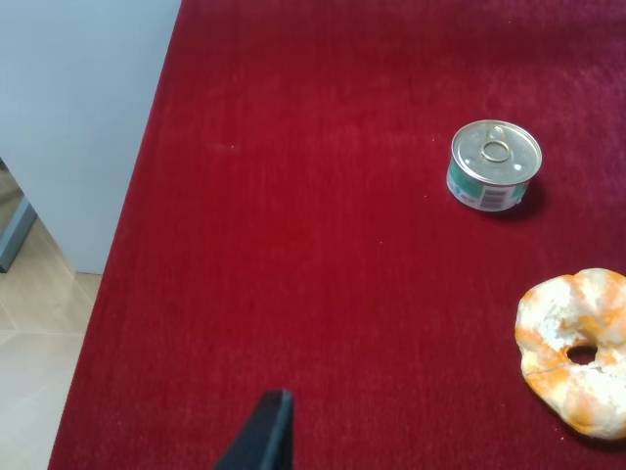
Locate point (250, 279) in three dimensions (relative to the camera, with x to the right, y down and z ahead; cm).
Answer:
(-4.8, 2.9, 41.6)

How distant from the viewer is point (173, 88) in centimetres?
53.4

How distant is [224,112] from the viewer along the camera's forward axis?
0.52 metres

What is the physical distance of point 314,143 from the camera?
1.622 feet

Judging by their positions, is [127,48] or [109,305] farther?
[127,48]

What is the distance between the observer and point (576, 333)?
37.3cm

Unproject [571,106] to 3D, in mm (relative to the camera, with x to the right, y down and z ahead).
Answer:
(218, -114, 517)

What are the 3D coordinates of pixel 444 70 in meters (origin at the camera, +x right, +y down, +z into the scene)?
(0.115, -0.154, 0.547)

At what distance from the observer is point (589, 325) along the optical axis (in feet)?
1.20

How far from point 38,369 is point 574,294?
114.7 cm

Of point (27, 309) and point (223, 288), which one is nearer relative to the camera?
point (223, 288)

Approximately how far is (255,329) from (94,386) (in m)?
0.10

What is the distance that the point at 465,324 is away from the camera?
394mm

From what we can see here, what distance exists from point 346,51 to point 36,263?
1.09 m

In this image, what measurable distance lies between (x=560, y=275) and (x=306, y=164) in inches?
8.21

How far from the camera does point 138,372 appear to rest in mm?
376

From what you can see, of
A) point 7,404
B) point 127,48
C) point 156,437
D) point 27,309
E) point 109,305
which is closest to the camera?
point 156,437

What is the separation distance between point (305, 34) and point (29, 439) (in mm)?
966

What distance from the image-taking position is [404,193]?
462mm

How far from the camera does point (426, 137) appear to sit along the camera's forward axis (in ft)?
1.63

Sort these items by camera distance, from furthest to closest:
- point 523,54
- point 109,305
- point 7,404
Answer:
point 7,404, point 523,54, point 109,305

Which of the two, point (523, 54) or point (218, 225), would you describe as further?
point (523, 54)
